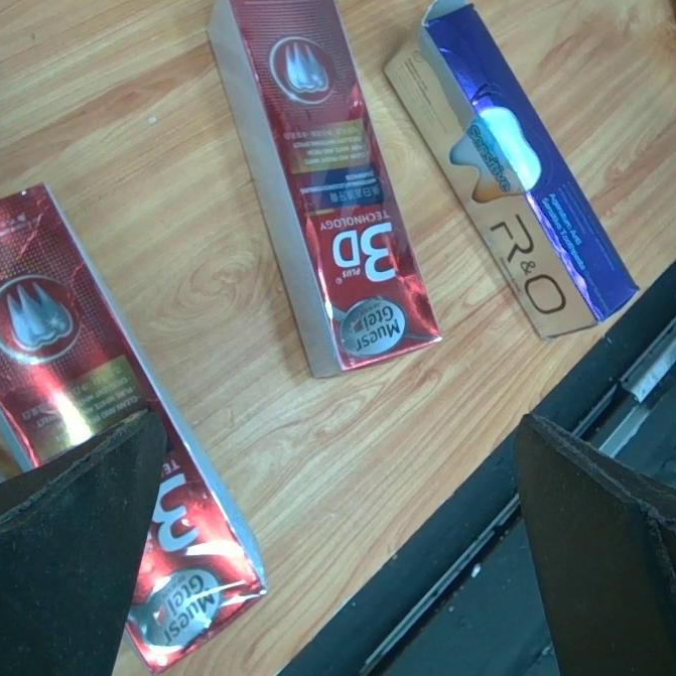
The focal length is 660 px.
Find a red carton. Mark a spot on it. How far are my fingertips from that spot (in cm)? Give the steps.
Where the fingertips would meet: at (338, 434), depth ≈ 14.9 cm
Red carton: at (348, 265), depth ≈ 31.0 cm
Ahead = object depth − fingertip depth = 31.0 − 14.9 = 16.1 cm
Right of the fingertips ≈ 0.4 cm
Down from the fingertips ≈ -5.9 cm
Distance = √(ahead² + right² + down²) = √(16.1² + 0.4² + (-5.9)²) = 17.2 cm
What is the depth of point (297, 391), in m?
0.333
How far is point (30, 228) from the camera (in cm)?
25.9
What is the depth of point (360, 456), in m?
0.341
